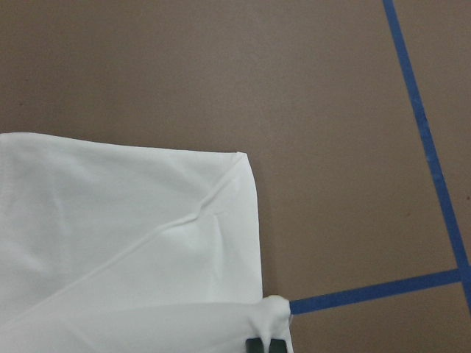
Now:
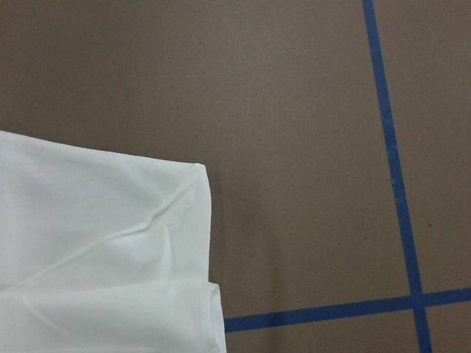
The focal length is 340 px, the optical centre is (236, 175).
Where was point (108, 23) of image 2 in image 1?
[140, 25]
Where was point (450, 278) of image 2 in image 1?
out of view
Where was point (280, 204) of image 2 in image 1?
[322, 187]
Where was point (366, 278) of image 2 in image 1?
[413, 253]
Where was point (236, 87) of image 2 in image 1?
[269, 78]
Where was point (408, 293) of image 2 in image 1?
[455, 266]
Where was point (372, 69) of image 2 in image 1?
[396, 53]
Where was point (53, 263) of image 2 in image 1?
[107, 260]
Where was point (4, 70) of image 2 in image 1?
[43, 75]
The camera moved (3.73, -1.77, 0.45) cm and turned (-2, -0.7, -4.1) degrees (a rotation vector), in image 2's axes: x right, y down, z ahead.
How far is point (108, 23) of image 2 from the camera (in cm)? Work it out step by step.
Match in image 1: (140, 25)
Lens distortion: small
Corrected for the turn = (140, 25) rotated by (2, 0.7, 4.1) degrees = (154, 5)
Disparity in x = 154 − 108 = 46 px
Pixels from centre = 154 − 236 = -82 px
Depth = (focal length × move right − pixels from centre × move ahead) / disparity = (340 × 3.73 − (-82) × 0.45) / 46 = (1268.2 − (-36.9)) / 46 = 1305.1 / 46 = 28.4 cm
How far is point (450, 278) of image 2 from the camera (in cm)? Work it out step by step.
Match in image 1: out of view, so can't triangulate
Depth by eye ≈ 26.8 cm
